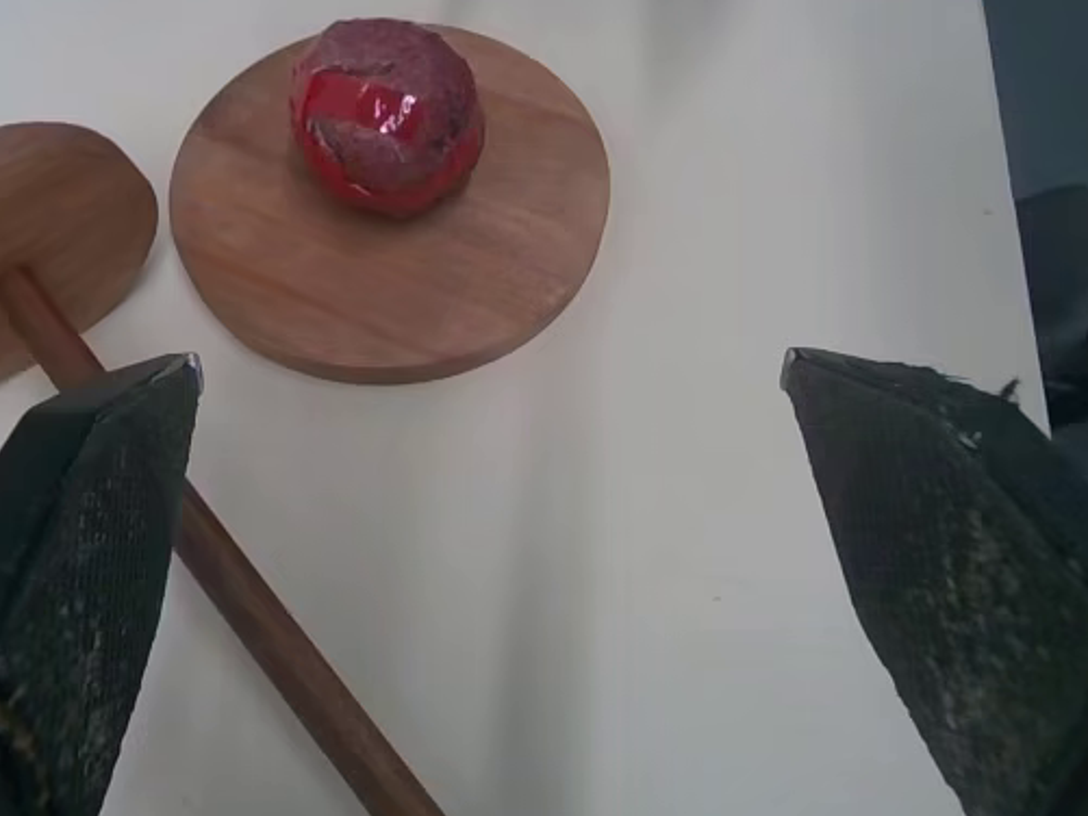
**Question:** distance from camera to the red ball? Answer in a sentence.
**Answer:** Its depth is about 227mm.

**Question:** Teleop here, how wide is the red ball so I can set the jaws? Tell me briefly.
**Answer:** 53mm, roughly.

